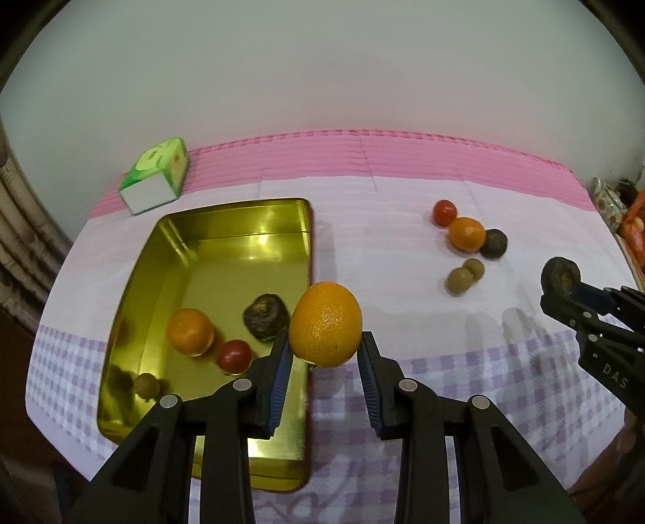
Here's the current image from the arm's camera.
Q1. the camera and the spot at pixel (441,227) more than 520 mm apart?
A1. no

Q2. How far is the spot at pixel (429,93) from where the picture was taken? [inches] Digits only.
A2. 13.1

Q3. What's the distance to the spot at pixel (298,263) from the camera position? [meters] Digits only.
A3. 0.242

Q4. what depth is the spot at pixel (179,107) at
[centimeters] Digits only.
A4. 33.9

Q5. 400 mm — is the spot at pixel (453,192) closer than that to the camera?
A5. yes

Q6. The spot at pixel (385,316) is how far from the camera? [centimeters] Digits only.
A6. 20.8

